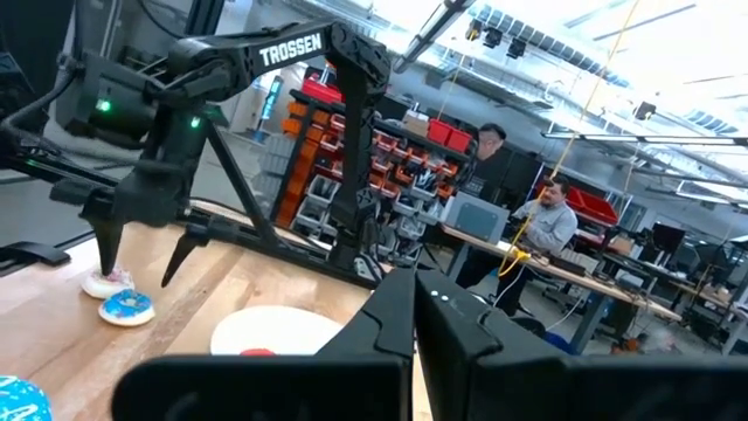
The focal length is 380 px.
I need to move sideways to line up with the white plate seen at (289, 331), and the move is 11.5 centimetres left.
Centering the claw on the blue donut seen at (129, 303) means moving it 26.5 centimetres left and 16.6 centimetres down.
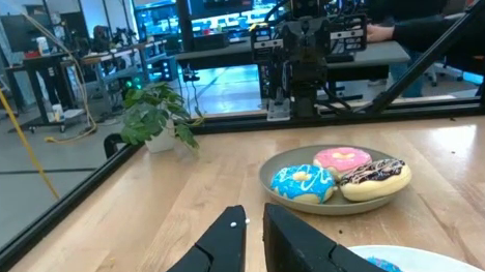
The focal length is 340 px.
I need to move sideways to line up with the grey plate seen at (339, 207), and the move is 12.8 centimetres right.
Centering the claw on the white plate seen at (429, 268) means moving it 17.3 centimetres right and 13.8 centimetres down.
